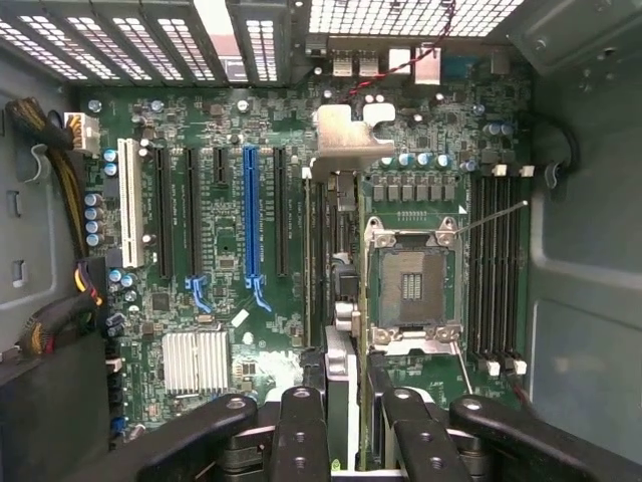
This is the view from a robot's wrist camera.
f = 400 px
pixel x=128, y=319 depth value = 27.9 cm.
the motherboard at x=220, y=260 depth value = 28.1 cm.
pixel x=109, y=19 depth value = 17.8 cm.
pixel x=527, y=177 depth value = 29.3 cm.
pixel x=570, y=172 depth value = 25.9 cm.
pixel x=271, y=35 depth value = 19.6 cm.
